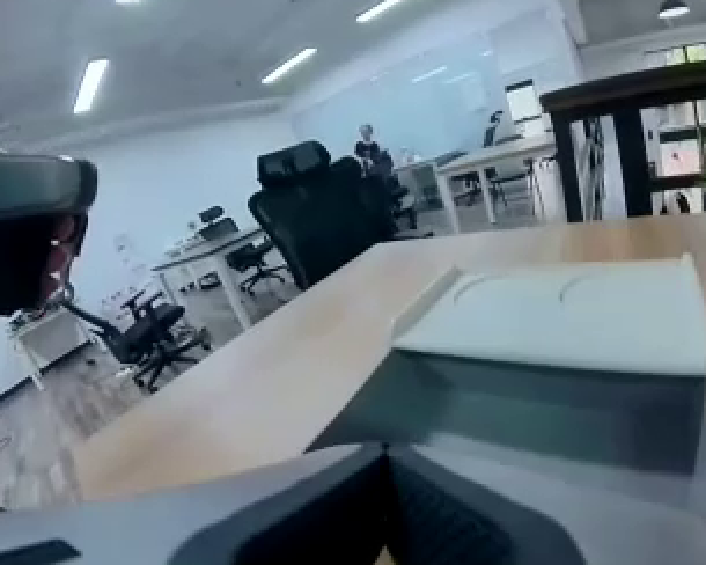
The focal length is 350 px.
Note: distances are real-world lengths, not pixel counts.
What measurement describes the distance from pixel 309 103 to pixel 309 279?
529.2cm

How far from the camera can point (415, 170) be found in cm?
447.3

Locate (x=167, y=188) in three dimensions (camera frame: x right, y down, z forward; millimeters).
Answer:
(-2895, -1437, 5058)

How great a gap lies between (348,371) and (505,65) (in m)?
5.014

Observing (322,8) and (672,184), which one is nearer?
(672,184)

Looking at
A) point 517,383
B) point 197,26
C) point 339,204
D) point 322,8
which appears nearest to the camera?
point 517,383

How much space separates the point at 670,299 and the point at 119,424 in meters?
0.682

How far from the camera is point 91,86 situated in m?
3.107

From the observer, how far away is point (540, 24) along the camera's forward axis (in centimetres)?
345.7

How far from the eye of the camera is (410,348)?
0.292 metres

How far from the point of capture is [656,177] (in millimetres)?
579

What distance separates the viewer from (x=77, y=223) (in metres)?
0.172

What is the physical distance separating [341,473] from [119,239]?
5.679 m

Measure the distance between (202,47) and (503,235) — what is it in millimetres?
5637

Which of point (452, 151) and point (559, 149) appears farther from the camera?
point (452, 151)

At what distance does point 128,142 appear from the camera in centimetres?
470.0

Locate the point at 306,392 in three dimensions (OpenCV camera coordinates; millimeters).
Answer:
(-56, 131, 409)

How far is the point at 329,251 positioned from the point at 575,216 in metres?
1.110

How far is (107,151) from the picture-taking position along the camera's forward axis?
14.837 ft

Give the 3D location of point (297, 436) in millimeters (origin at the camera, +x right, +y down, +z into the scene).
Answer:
(-57, 155, 338)

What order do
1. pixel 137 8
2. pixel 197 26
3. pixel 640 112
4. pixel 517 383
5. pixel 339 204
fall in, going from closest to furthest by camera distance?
pixel 517 383 < pixel 640 112 < pixel 339 204 < pixel 137 8 < pixel 197 26

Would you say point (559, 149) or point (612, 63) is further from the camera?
point (612, 63)

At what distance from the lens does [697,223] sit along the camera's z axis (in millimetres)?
406
